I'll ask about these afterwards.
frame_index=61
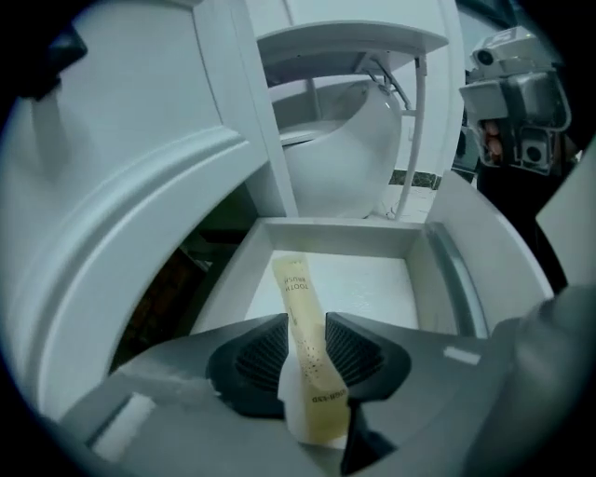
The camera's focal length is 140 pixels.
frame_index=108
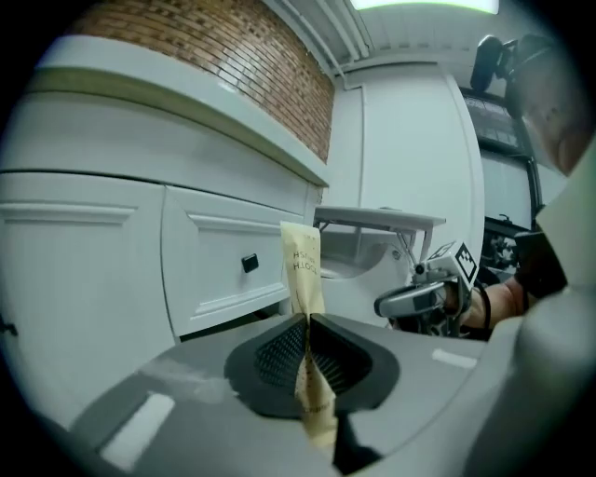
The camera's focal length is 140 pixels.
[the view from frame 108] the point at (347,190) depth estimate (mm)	1179
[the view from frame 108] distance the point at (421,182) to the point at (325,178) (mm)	1060
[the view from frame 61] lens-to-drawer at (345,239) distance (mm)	184
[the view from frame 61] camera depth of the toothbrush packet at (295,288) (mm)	168
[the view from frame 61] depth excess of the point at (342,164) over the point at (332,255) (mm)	241
